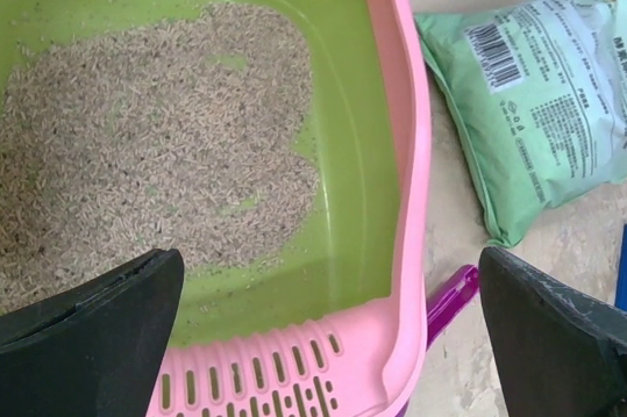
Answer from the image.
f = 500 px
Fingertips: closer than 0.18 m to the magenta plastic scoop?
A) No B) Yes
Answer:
A
